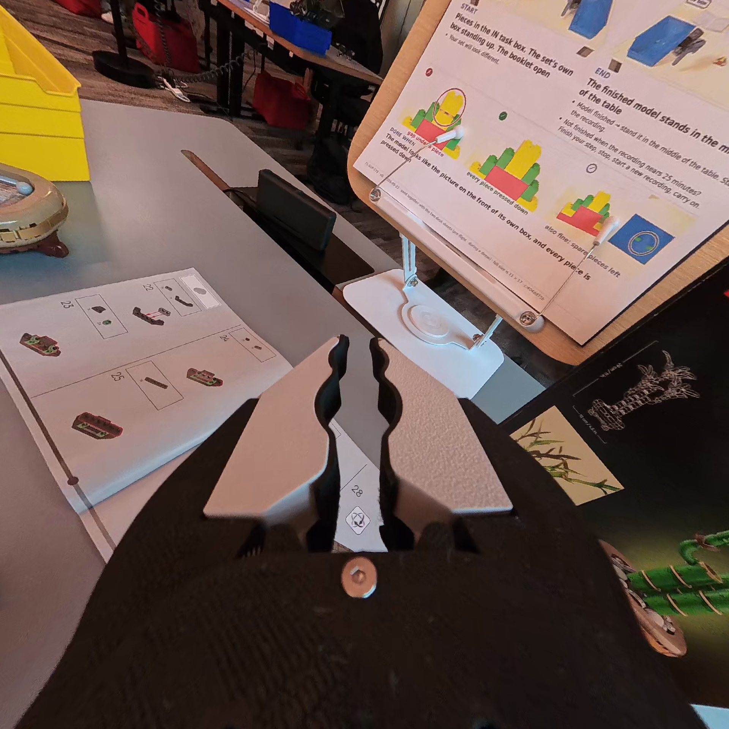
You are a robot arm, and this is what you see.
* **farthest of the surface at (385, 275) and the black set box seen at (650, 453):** the surface at (385, 275)
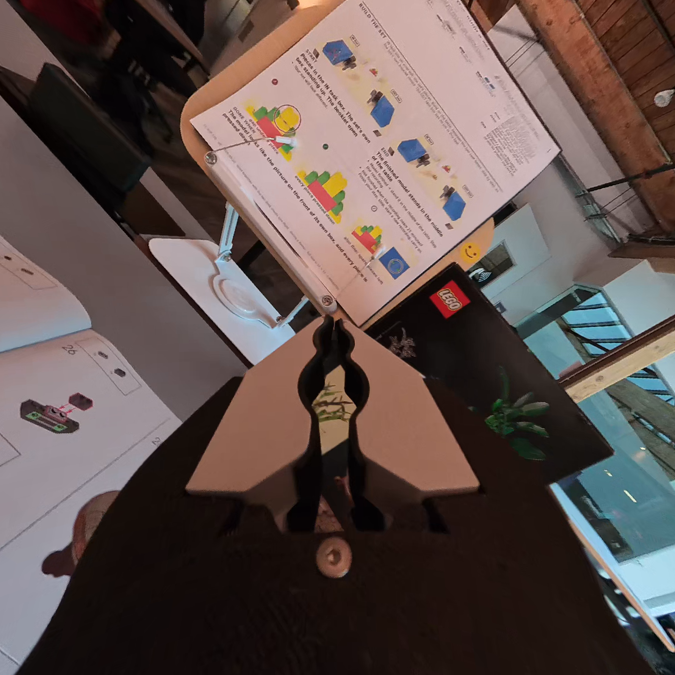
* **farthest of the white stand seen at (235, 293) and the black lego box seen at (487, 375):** the white stand
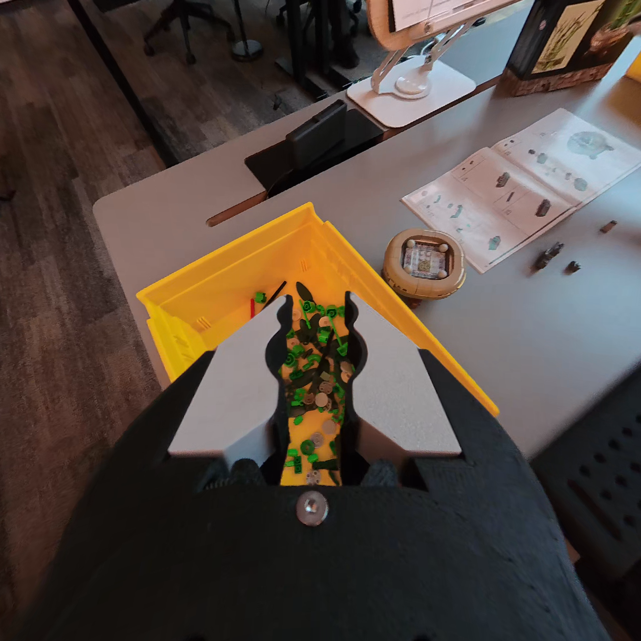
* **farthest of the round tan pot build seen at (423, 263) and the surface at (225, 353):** the round tan pot build seen at (423, 263)
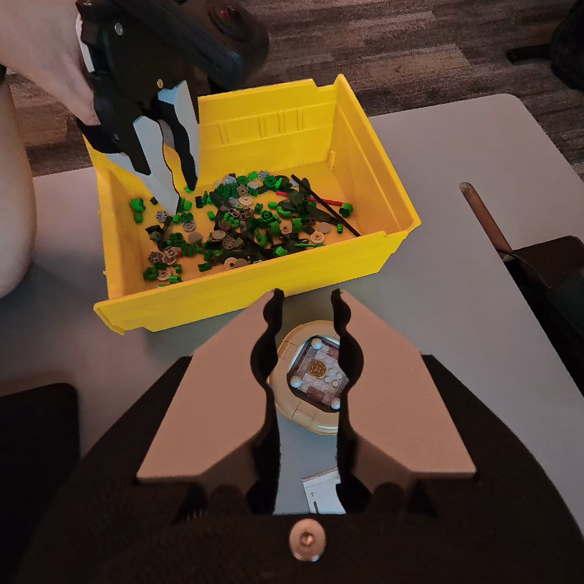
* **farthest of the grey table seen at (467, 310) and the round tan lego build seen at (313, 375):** the grey table
